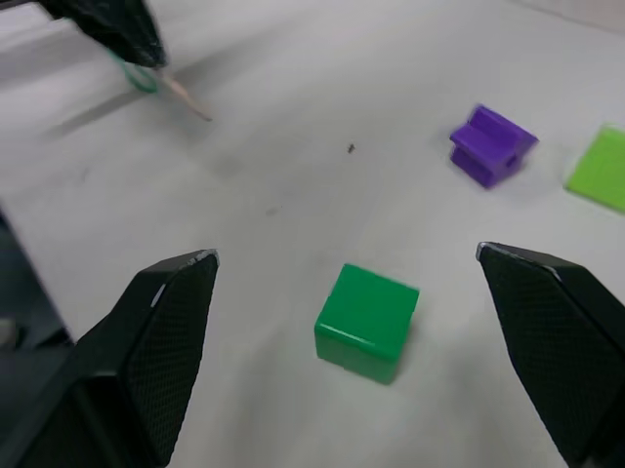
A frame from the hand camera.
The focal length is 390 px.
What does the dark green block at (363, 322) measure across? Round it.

1 in

